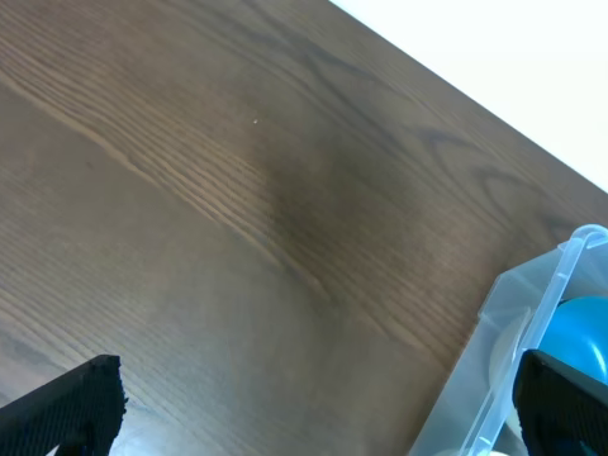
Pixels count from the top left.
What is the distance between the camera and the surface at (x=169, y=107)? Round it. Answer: 47 centimetres
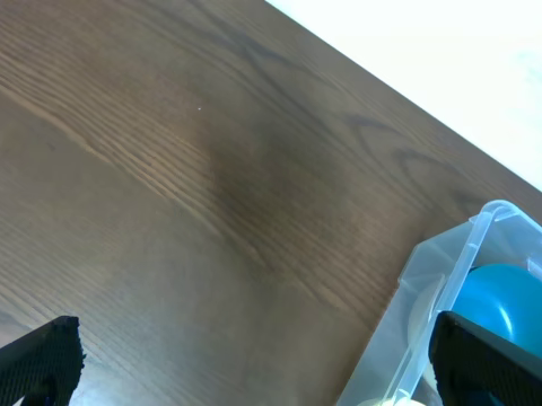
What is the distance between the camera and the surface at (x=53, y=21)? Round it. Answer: 46 centimetres
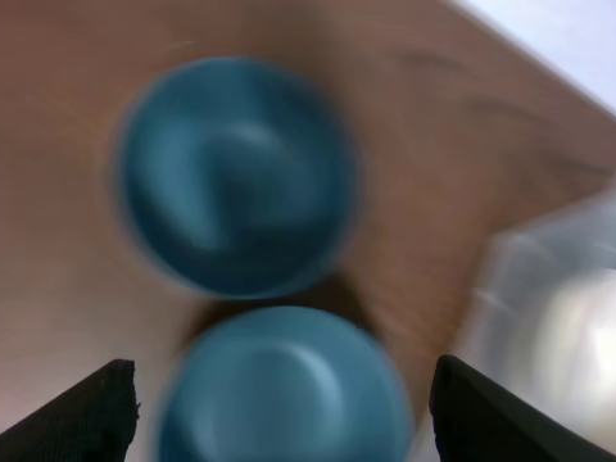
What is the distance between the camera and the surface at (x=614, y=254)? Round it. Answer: 36 centimetres
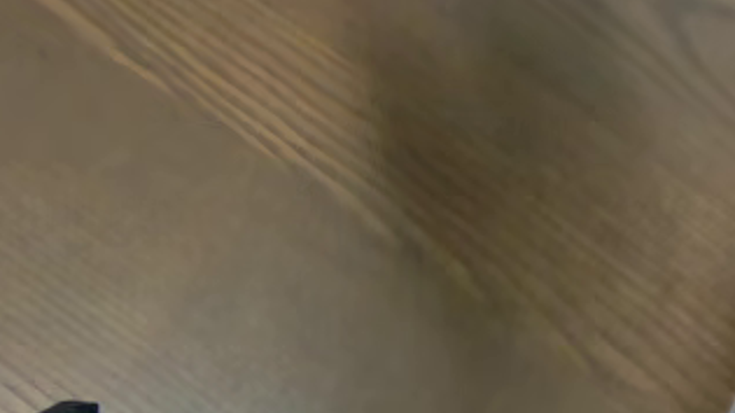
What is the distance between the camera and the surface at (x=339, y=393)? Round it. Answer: 42 centimetres
